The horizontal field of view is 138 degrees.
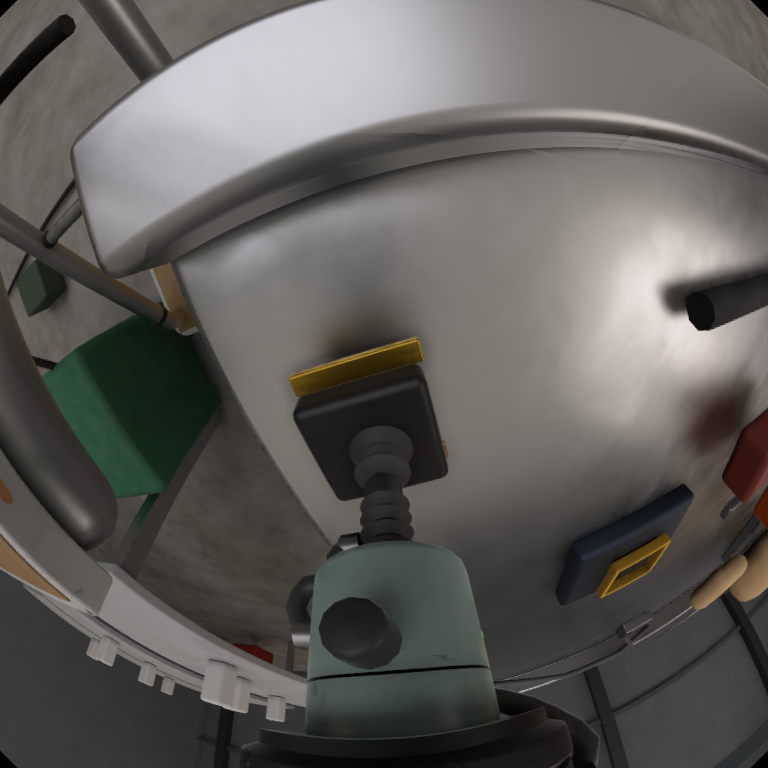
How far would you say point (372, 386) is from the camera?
11.3 cm

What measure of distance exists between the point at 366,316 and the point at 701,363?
267 millimetres

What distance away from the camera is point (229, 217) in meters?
0.089

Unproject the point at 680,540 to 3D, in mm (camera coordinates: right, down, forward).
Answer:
(509, 269, 332)

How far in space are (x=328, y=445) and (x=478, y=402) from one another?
9.0 centimetres

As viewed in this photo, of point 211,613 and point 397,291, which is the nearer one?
point 397,291

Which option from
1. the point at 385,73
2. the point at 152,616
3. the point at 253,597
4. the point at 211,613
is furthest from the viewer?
the point at 211,613

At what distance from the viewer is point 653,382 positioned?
0.566ft

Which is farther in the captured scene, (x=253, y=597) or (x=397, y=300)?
(x=253, y=597)

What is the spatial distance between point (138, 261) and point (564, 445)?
0.250 m

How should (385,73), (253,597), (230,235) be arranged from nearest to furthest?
(385,73), (230,235), (253,597)

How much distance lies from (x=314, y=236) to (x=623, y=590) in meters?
0.711

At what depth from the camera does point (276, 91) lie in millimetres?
60

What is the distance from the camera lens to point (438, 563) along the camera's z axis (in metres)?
0.061

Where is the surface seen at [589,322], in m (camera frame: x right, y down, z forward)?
(0.114, -0.034, 0.151)

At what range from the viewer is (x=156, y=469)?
26.74 inches

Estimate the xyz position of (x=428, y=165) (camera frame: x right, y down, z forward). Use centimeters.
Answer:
(1.9, -9.4, 11.4)

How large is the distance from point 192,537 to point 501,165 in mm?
2150

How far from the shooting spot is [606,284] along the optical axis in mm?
140

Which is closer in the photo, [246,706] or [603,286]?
[603,286]

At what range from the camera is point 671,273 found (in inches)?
5.34

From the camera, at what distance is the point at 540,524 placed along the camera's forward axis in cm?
23.3

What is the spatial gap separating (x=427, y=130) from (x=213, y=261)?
0.359 feet
